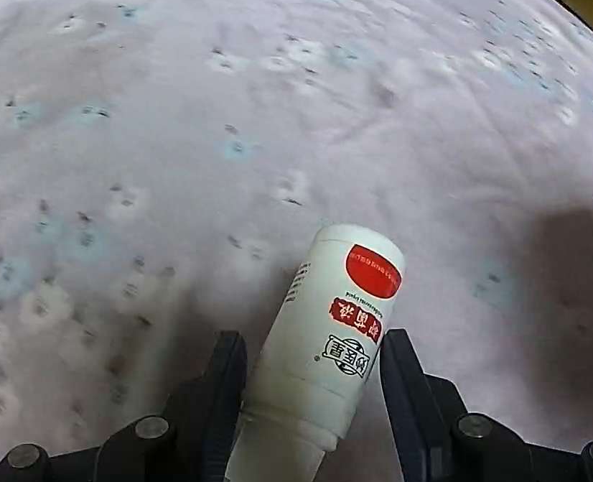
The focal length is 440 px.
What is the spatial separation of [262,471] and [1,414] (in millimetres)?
121

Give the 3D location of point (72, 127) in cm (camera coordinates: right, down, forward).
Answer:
(-12.6, -6.2, 21.9)

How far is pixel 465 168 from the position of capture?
220 mm

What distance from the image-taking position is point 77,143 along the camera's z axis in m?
0.21

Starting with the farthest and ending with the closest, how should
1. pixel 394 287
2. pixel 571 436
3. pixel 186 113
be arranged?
pixel 186 113
pixel 571 436
pixel 394 287

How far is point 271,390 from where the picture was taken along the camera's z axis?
0.10 metres

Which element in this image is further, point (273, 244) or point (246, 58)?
point (246, 58)

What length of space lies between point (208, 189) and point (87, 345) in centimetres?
8.9

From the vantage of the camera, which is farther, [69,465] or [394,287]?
[394,287]

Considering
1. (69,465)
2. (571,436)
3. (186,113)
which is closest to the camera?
(69,465)

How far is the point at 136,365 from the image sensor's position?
0.16m

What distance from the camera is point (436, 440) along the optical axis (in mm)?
71

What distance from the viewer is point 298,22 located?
284 millimetres

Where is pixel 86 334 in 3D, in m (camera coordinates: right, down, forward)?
(-0.085, 0.038, 0.161)

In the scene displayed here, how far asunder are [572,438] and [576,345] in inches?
1.73

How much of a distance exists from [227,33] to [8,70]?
161 mm

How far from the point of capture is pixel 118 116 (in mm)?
225

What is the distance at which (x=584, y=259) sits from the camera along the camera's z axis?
194 millimetres

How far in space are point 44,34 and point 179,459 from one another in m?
0.33

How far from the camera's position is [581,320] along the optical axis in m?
0.18

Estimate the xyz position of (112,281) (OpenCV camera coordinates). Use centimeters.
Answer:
(-7.8, 1.7, 17.5)

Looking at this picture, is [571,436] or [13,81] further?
[13,81]

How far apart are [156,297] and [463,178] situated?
0.16 m
